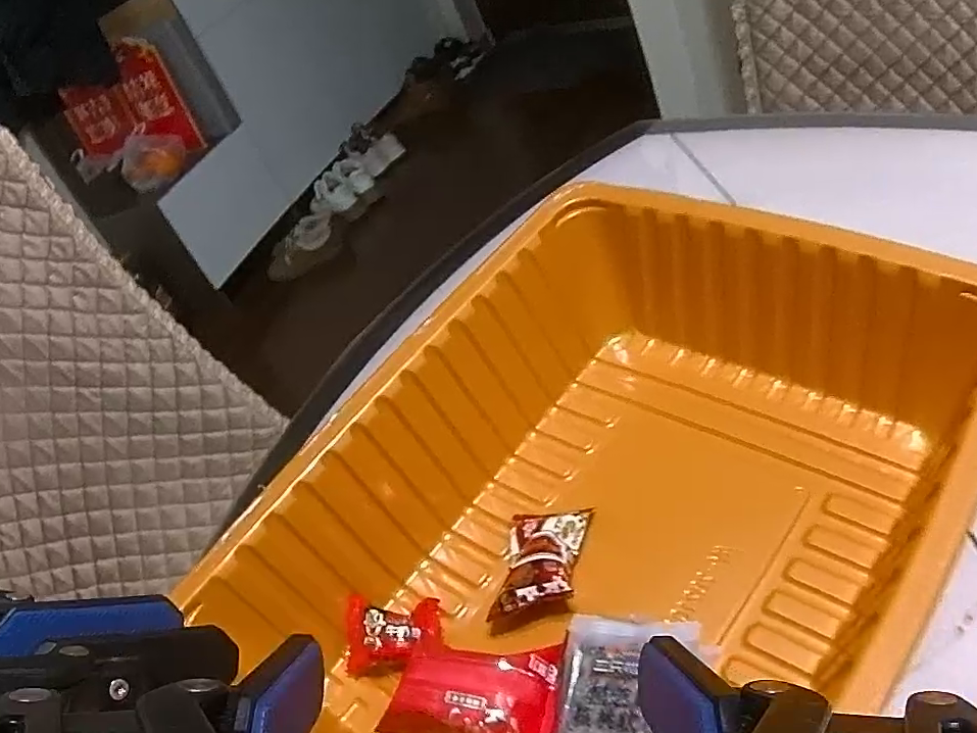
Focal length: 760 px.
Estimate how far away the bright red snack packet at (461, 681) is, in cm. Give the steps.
Physical size ~ 5.1 cm
Edges: (409, 662), (557, 718)
Size in the image = sqrt((557 - 409)**2 + (718 - 662)**2) = 158 px
Distance from the camera = focal length * physical size / size in the image = 760 * 5.1 / 158 = 24.5 cm
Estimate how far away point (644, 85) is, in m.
2.125
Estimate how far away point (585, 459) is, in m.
0.319
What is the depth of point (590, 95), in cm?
219.5
